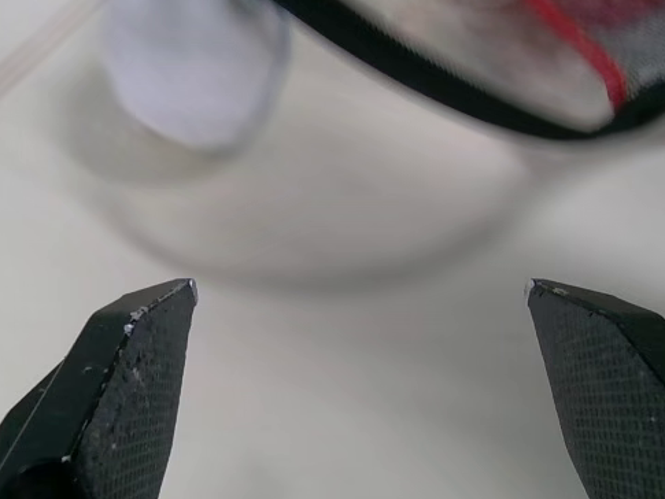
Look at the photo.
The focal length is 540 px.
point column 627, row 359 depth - 72 mm
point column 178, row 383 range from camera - 90 mm
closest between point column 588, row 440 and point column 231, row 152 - Point column 588, row 440
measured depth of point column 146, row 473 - 72 mm
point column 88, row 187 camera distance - 223 mm
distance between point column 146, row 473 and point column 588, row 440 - 64 mm
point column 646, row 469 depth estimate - 68 mm
